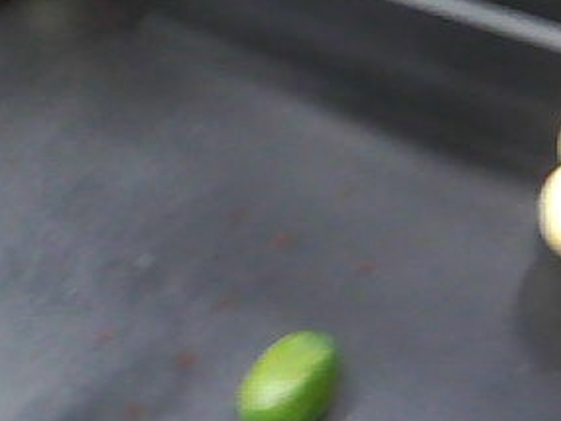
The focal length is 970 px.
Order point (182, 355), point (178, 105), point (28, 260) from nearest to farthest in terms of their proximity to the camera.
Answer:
point (182, 355) < point (28, 260) < point (178, 105)

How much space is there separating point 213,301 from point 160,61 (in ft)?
1.12

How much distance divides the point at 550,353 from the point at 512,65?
0.32m

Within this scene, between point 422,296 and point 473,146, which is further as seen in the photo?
point 473,146

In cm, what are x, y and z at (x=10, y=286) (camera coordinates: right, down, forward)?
(-19.8, 5.7, 74.2)

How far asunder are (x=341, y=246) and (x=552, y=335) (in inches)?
6.98

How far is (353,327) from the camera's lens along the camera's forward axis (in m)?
0.69

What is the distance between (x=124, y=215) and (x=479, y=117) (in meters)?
0.33

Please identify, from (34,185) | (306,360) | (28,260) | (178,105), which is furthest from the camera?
(178,105)

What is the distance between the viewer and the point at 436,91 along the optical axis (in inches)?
35.80

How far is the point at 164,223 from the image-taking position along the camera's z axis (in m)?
0.79

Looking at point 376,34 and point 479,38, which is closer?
point 479,38

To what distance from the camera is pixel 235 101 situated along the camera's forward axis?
36.04 inches

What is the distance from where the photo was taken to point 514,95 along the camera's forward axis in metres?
0.89

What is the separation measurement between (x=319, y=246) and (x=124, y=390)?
0.19 metres

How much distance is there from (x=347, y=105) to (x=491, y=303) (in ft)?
0.91

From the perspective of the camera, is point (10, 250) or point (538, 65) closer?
point (10, 250)

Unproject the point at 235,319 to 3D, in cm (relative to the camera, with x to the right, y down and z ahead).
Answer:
(-3.2, 7.8, 70.0)

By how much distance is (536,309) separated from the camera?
687 mm

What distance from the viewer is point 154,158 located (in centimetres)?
85.3

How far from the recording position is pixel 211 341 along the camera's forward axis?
68.7cm

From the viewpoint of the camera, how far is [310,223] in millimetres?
776

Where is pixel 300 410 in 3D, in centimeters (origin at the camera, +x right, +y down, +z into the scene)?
(1.2, 12.3, 59.3)
